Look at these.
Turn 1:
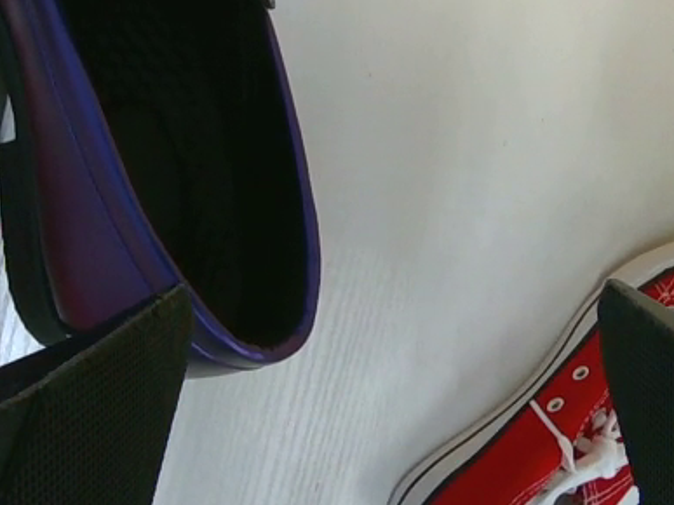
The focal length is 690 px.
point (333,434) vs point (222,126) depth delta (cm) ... 7.4
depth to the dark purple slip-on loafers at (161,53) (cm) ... 24.8
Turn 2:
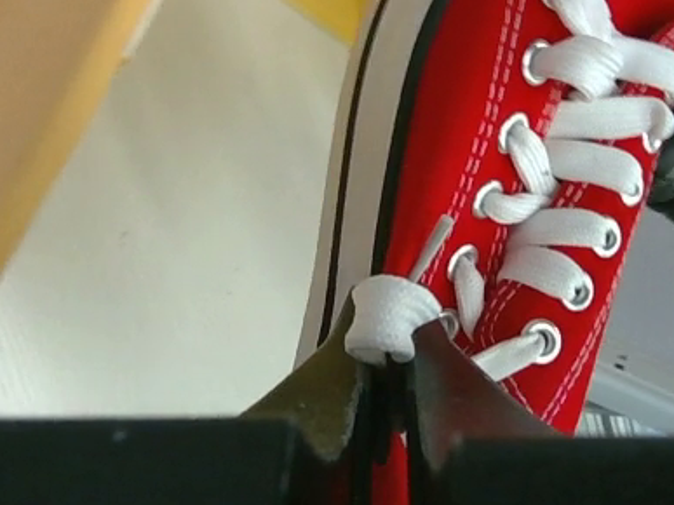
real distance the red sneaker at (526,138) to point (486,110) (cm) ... 1.3
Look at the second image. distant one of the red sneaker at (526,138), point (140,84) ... point (140,84)
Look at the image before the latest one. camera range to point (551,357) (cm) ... 35.4
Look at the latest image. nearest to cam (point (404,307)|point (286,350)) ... point (404,307)
